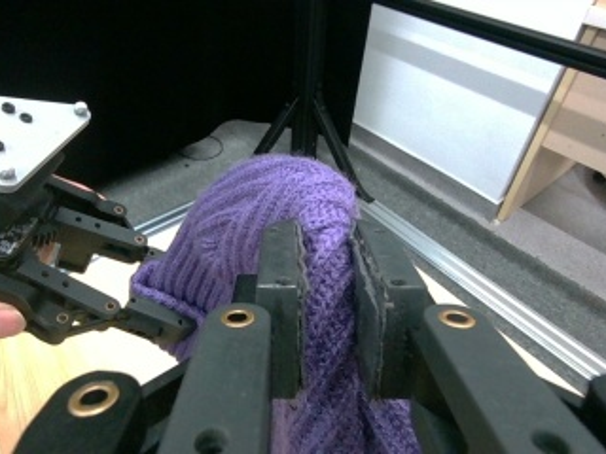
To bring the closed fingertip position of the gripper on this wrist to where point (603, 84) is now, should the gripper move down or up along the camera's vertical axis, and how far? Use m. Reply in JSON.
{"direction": "up", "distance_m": 0.381}

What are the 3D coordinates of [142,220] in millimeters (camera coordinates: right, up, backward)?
(-577, 24, -1465)

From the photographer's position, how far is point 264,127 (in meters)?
1.96

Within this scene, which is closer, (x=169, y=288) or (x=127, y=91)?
(x=169, y=288)

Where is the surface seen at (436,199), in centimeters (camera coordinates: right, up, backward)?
(50.2, 10.4, -156.8)

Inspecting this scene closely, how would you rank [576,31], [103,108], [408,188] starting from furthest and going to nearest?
[408,188]
[103,108]
[576,31]

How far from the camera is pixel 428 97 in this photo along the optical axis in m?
1.47

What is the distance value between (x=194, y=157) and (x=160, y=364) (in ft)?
4.70

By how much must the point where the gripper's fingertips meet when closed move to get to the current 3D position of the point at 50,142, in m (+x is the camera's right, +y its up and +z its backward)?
(-0.108, 0.041, -0.050)

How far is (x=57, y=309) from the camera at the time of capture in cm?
19.1

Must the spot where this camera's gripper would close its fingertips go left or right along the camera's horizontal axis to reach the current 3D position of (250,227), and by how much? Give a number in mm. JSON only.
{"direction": "left", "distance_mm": 22}

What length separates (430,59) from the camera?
4.592ft

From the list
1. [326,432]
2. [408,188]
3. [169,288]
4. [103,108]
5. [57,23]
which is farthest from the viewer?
[408,188]

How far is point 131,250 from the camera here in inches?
9.28

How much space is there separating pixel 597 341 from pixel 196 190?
1.39 meters

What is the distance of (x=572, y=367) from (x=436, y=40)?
3.432ft

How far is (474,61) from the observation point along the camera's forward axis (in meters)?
1.29

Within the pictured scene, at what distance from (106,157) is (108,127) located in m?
0.13

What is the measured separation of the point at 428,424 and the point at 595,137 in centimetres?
138.1

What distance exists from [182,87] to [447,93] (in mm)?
975

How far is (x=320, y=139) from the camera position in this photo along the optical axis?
1.78 meters

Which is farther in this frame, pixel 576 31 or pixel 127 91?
pixel 127 91

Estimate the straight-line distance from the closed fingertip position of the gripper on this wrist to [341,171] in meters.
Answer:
1.43

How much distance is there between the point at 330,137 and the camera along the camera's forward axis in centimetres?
148.4

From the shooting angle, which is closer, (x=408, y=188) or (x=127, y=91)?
(x=127, y=91)

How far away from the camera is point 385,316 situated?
2.99 inches

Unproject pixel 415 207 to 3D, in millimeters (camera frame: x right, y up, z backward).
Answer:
(416, 74, -1539)
